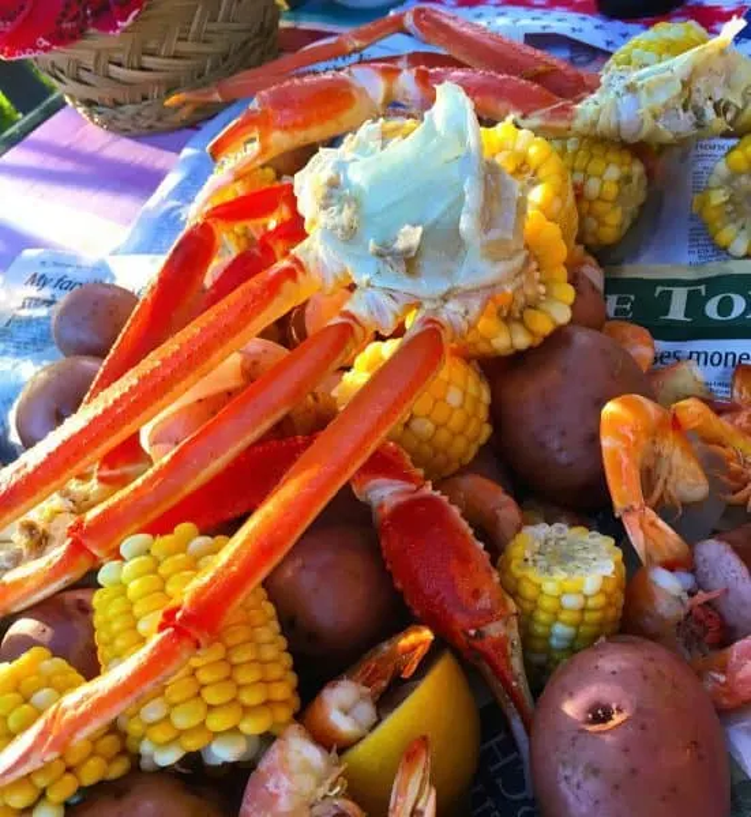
Compare the corn on the cob seen at 214,674 with the potato with red skin seen at 562,413: which one is closer to the camera?
A) the corn on the cob
B) the potato with red skin
-> A
depth of the cooked shrimp seen at 649,475
A) 17.8cm
B) 49.4cm
C) 29.7cm
-> B
Tell me how far into the scene the orange crab leg segment seen at 352,109 sits, measured from the camera.
A) 91.9cm
B) 60.4cm
-> B
Compute the norm of the vector from the corn on the cob seen at 214,674 to the potato with red skin seen at 562,413.
A) 6.5cm
B) 9.9cm
C) 4.3cm
D) 15.0cm
-> D
Give me the direct distance from the orange crab leg segment seen at 352,109 to the cooked shrimp seen at 649,475.
A) 7.2cm
B) 12.1cm
C) 20.4cm
D) 34.4cm
-> C
What's the distance from my viewpoint to the white crab meat seen at 415,214?
A) 49.3cm
B) 93.8cm
-> A
Compared to point 611,610, how much farther from the lens is point 676,198?
A) 8.7cm
B) 4.2cm
C) 18.3cm
D) 38.3cm
-> C
Depth reading at the crab claw seen at 447,578?
A) 45.5cm
B) 66.8cm
-> A
